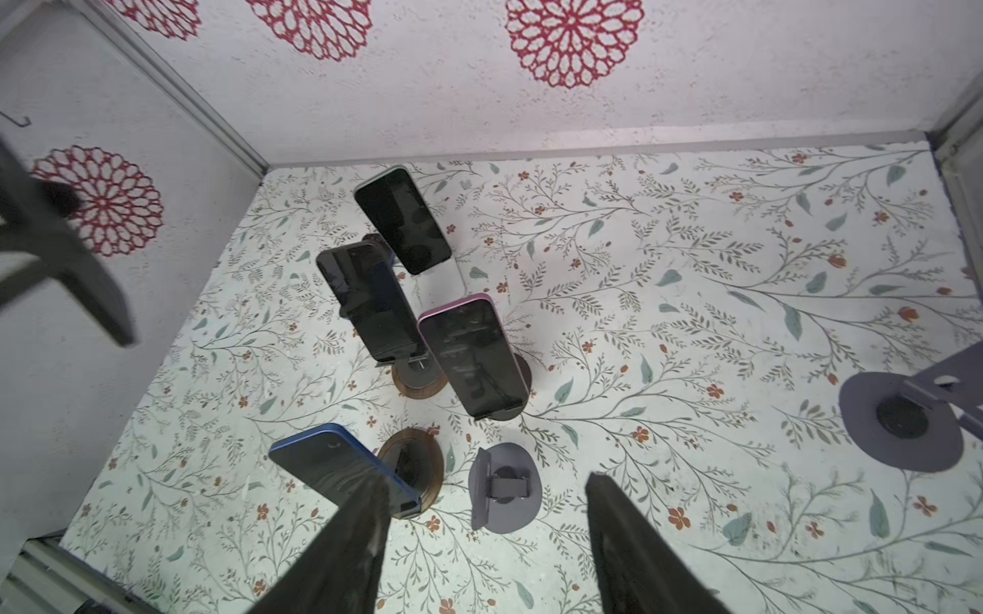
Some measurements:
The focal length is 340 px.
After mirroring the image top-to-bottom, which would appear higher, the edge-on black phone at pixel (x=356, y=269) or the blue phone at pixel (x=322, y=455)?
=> The blue phone
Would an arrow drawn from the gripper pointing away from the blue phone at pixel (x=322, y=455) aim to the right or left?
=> Right
